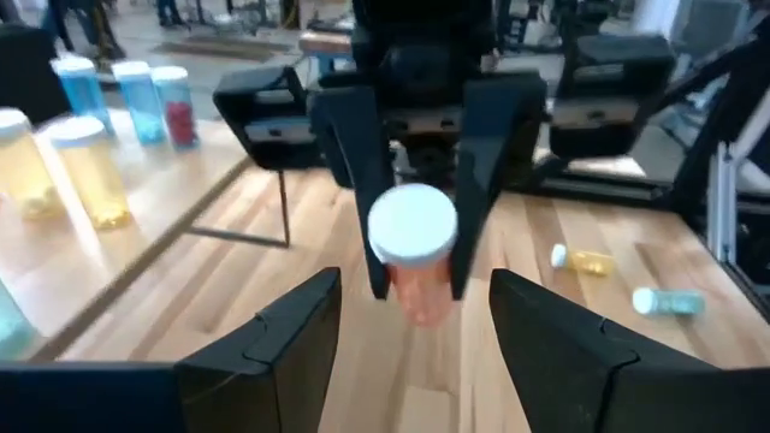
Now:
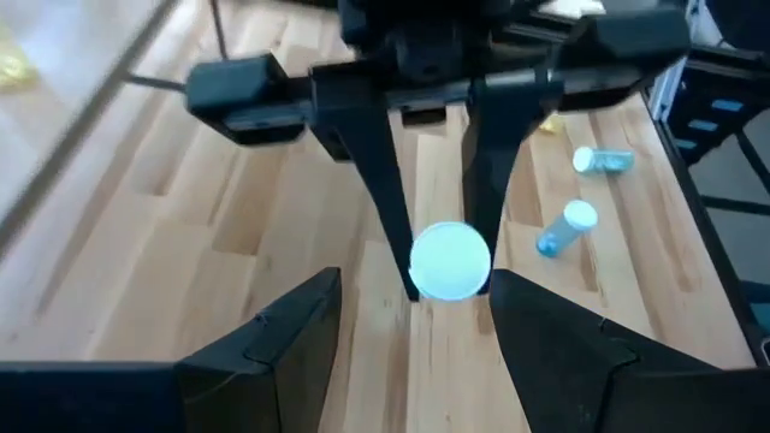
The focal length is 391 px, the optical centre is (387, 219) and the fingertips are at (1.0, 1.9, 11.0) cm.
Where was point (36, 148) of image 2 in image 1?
[112, 272]
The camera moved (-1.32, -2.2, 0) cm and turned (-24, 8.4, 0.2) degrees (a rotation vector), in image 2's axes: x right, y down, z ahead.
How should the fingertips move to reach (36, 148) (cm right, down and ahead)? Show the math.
Match in image 1: (112, 272)
Lens distortion: small
Without the rotation = (112, 272) rotated by (24, -8.4, -0.2) degrees = (4, 102)
Shift in y = 102 - 148 = -46 px
Pixels from centre = 102 - 219 = -117 px
Depth = (focal length · move down - pixels from centre · move ahead) / shift = (391 · (-2.2) - (-117) · 0) / (-46) = (-860.2 - 0) / (-46) = -860.2 / (-46) = 18.7 cm
Right of the camera ≈ -17.0 cm
Down from the camera ≈ -3.4 cm
From the fingertips = (right, down, depth) - fingertips = (-17.0, -3.4, 18.7) - (1.0, 1.9, 11.0) = (-18.0, -5.3, 7.7) cm
Between the fingers? no
